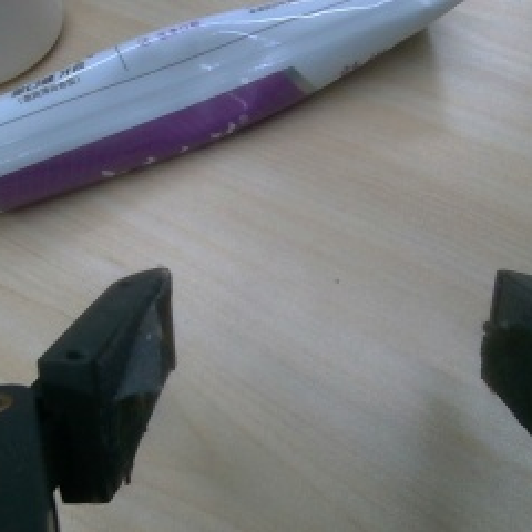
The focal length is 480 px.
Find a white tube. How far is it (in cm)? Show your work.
Location: (160, 94)
Edge pixels: (149, 34), (188, 150)
Apparent size = sqrt((188 - 149)**2 + (150 - 34)**2) = 122 px
True size ~ 3.6 cm
Distance from the camera = focal length * true size / apparent size = 480 * 3.6 / 122 = 14.2 cm
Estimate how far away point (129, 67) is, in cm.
14.4
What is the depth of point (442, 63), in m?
0.177
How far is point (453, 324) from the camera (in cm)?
13.1
